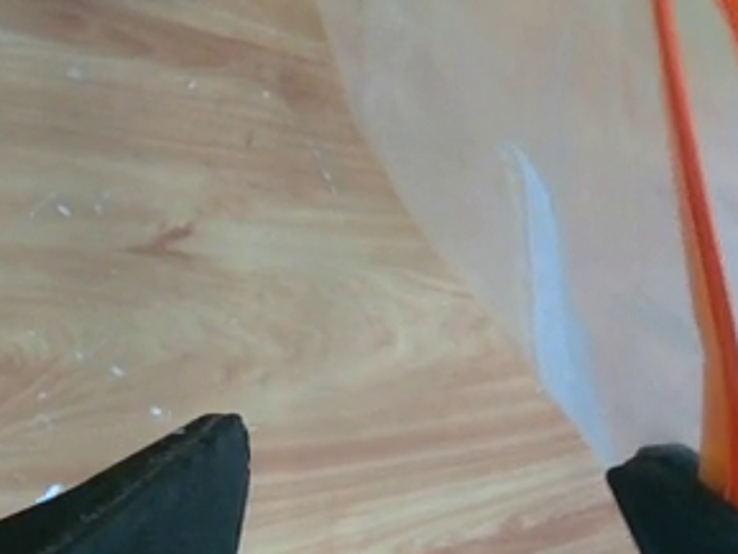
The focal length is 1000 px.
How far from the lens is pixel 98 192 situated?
12.66 inches

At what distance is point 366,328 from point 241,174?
8.7cm

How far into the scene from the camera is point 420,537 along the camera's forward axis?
1.462 ft

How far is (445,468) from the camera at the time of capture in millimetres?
452

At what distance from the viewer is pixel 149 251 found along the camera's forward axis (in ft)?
1.102

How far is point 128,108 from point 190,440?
206 mm

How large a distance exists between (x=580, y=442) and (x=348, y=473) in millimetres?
168

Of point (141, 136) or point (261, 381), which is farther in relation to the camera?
point (261, 381)

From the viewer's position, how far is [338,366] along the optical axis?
1.306 ft

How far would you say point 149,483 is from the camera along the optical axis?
0.389 ft

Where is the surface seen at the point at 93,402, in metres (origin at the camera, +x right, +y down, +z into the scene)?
(-0.086, 0.040, 0.329)

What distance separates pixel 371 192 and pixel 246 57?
0.076 meters

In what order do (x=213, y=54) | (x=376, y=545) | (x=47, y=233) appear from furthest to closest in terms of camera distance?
(x=376, y=545), (x=213, y=54), (x=47, y=233)

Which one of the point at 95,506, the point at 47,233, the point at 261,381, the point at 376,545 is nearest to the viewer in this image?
the point at 95,506

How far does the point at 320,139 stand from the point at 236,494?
0.240 metres

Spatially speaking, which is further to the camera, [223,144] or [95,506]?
[223,144]

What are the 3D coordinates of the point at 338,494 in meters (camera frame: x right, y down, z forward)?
(-0.012, 0.088, 0.408)

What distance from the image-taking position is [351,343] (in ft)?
1.316

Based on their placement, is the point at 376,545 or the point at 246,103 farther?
the point at 376,545

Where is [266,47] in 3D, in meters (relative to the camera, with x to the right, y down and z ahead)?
(-0.034, -0.078, 0.355)

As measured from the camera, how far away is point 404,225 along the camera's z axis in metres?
0.412

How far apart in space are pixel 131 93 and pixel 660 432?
20.6cm

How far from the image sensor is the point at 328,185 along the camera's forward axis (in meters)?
0.383
